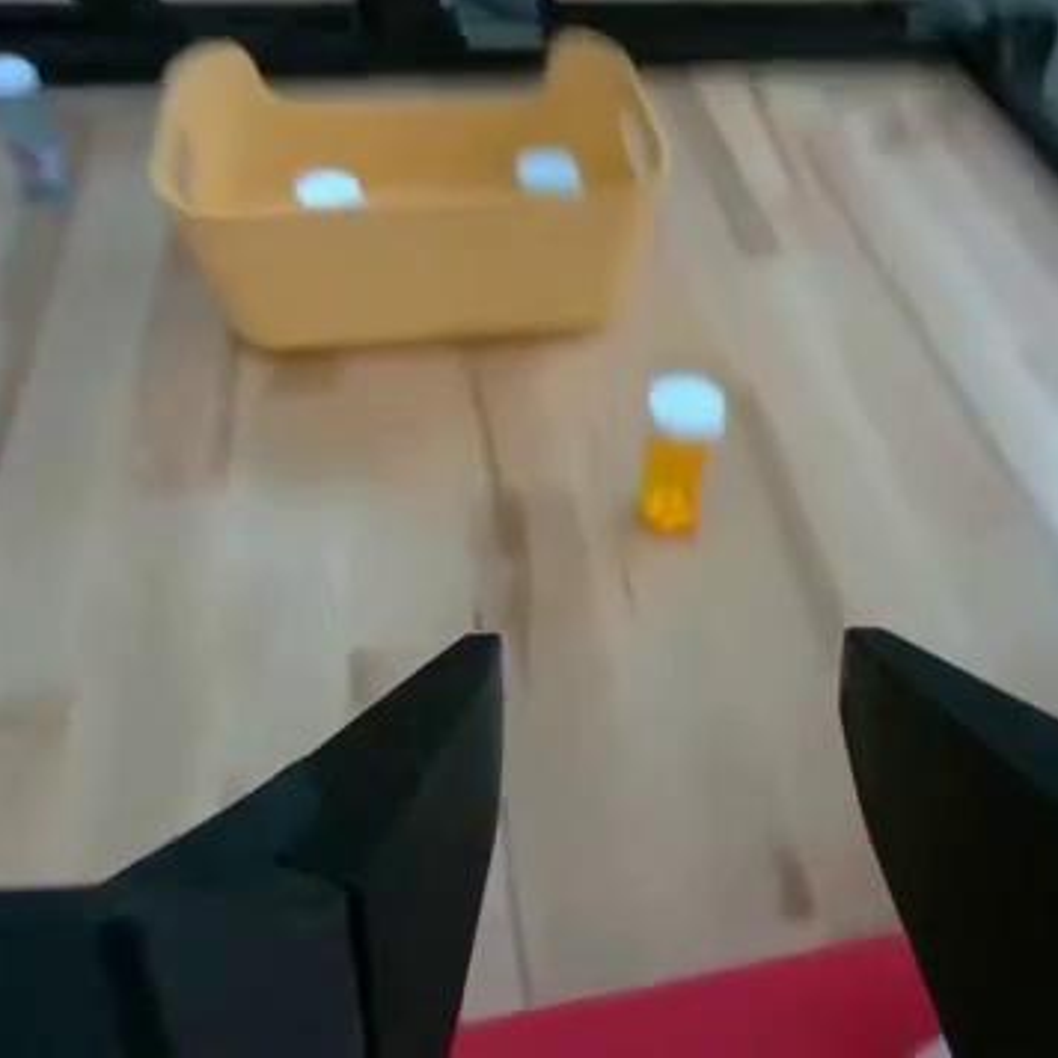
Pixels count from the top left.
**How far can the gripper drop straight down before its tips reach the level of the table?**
0.186 m

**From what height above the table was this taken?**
0.280 m

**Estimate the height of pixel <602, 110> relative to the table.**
0.056 m

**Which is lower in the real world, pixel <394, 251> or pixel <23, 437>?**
pixel <23, 437>

